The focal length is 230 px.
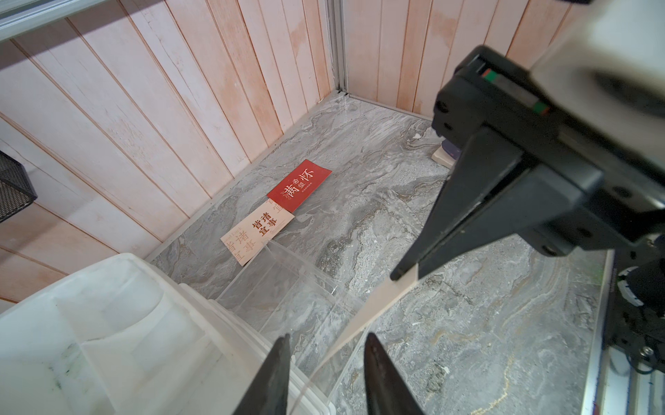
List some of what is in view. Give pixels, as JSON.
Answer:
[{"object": "red postcard", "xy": [374, 309]}]

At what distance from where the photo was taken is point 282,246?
1.538ft

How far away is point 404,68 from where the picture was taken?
645 mm

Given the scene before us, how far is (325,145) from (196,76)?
311mm

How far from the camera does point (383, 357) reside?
0.255 ft

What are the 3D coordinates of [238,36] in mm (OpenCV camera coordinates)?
(-189, -354, 499)

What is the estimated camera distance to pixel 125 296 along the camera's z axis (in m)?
0.23

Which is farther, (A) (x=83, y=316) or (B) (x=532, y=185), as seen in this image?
(A) (x=83, y=316)

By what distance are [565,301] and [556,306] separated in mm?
17

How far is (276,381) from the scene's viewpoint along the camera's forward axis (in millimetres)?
70

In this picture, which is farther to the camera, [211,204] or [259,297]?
[211,204]

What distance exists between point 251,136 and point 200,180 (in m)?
0.17

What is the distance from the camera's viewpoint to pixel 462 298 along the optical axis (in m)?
0.37

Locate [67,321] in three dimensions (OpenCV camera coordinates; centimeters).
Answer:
(-22.4, 8.8, 20.0)

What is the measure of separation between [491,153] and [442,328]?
341 millimetres

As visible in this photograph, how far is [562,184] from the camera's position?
0.08 metres

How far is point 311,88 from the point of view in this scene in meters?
0.71

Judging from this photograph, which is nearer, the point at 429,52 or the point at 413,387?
the point at 413,387
